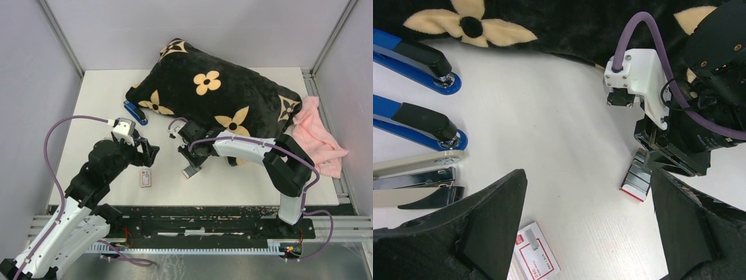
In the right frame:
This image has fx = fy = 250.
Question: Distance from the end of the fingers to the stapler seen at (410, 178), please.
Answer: Measured from the fingertips, the stapler seen at (410, 178) is 25.8 centimeters away.

